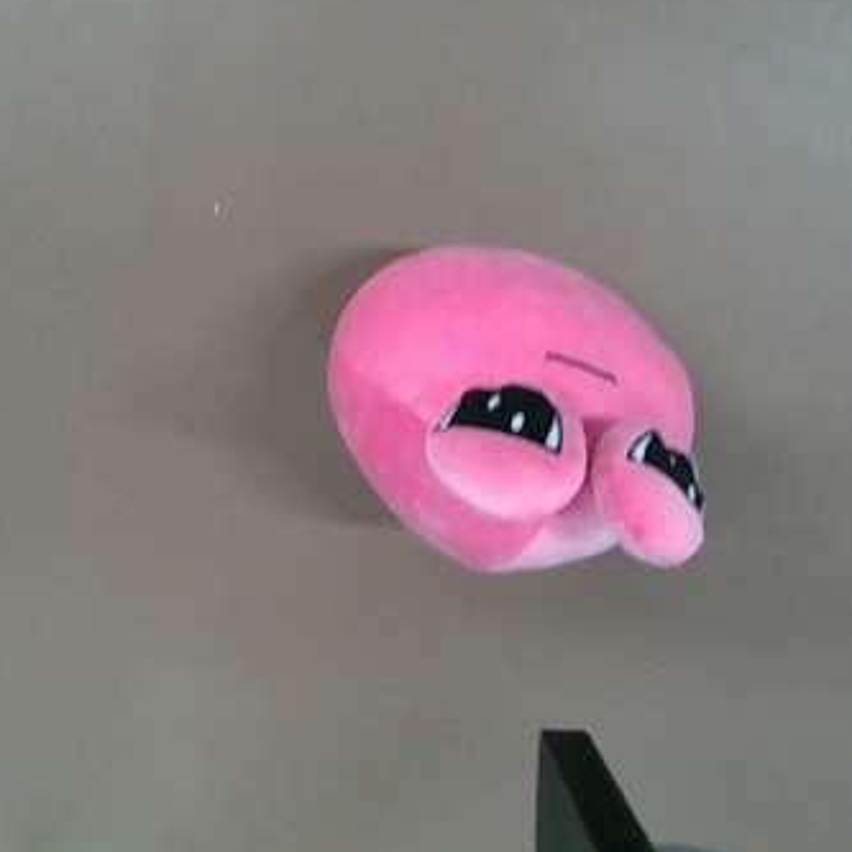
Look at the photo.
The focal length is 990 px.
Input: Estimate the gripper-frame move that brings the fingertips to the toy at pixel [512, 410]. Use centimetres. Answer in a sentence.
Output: The move that takes the tool tip to the toy at pixel [512, 410], in its own frame, is 8.9 centimetres to the right, 2.7 centimetres up and 23.5 centimetres forward.
